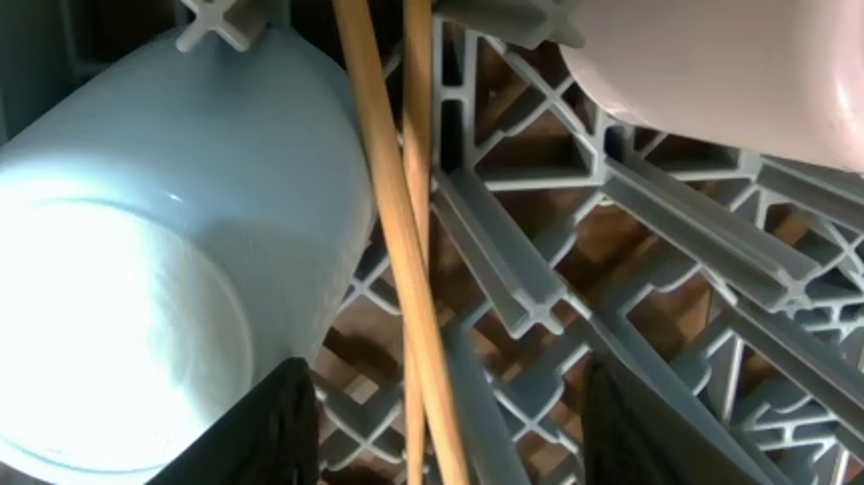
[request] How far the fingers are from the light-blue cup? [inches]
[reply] around 1.9 inches
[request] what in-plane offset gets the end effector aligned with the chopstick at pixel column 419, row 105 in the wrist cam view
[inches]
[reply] 0.1 inches to the left / 0.8 inches up
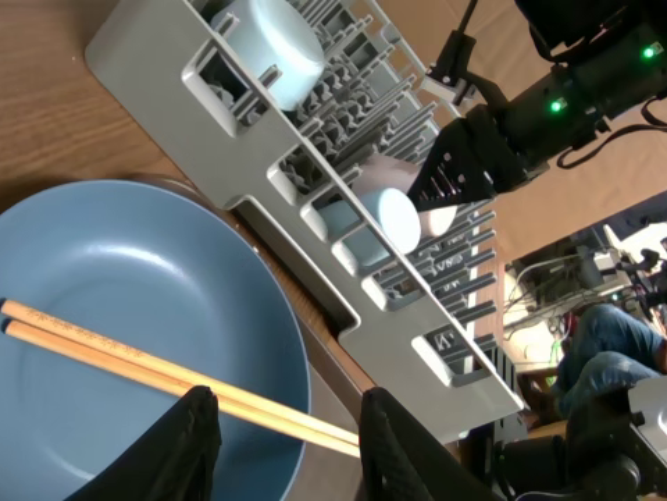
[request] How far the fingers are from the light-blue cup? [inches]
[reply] around 11.7 inches
